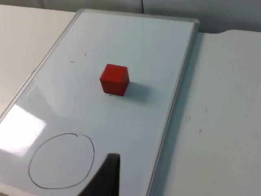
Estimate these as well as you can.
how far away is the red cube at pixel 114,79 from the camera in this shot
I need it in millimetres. 551 millimetres.
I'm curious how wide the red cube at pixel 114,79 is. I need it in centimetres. 7.2 centimetres.
